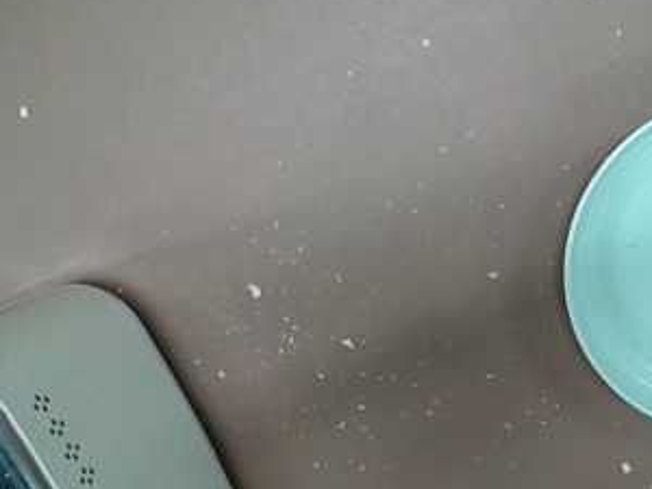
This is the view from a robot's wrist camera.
i need the depth for the spot at pixel (x=524, y=157)
Use a full sentence.
Answer: In this image, the depth of the spot at pixel (x=524, y=157) is roughly 48.2 cm.
Find the depth of the spot at pixel (x=64, y=361). Use a full sentence.
Answer: Along the camera's viewing axis, the spot at pixel (x=64, y=361) is 42.6 cm out.
What's the distance from my viewpoint to the spot at pixel (x=42, y=131)? Use a full sentence.
Answer: Looking through the camera, the spot at pixel (x=42, y=131) is about 52.3 cm away.
Give the depth of the spot at pixel (x=618, y=140) relative to the camera. Use a full sentence.
Answer: From the viewpoint of this photo, the spot at pixel (x=618, y=140) is 47.3 cm away.
Please verify whether the lens is less than 30 cm from the spot at pixel (x=248, y=394). (Y/N)
Answer: N
